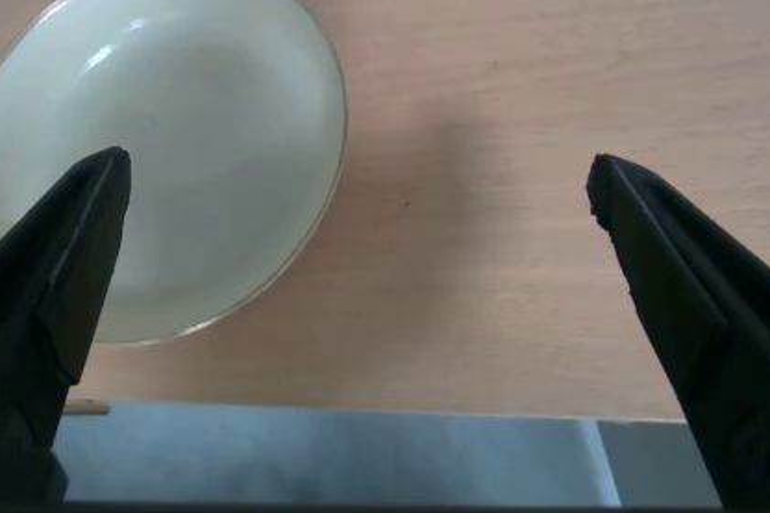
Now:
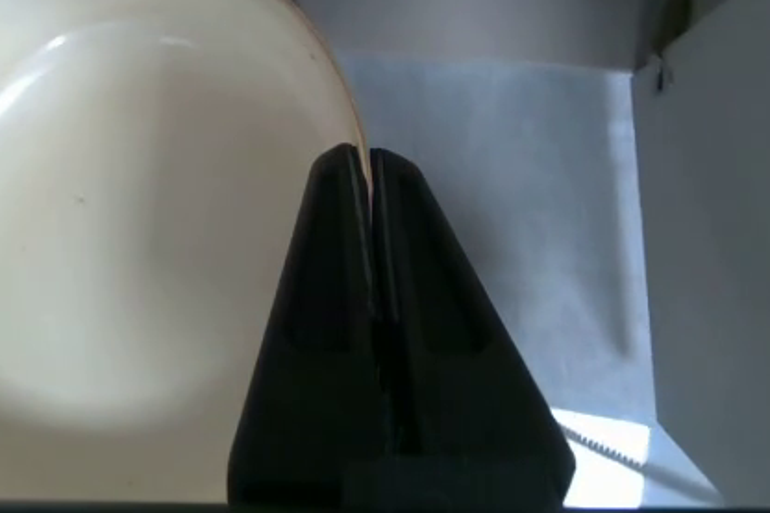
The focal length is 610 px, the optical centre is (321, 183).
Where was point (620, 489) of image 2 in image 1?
out of view
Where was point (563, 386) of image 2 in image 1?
out of view
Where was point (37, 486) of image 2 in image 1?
out of view
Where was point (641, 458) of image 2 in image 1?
out of view
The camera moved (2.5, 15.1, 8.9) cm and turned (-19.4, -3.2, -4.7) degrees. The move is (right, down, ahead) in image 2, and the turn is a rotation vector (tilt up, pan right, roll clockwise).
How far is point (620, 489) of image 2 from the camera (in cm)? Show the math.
Match in image 1: out of view, so can't triangulate
Estimated depth ≈ 80.8 cm
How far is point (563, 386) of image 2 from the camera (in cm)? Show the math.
Match in image 1: out of view, so can't triangulate
Estimated depth ≈ 82.8 cm
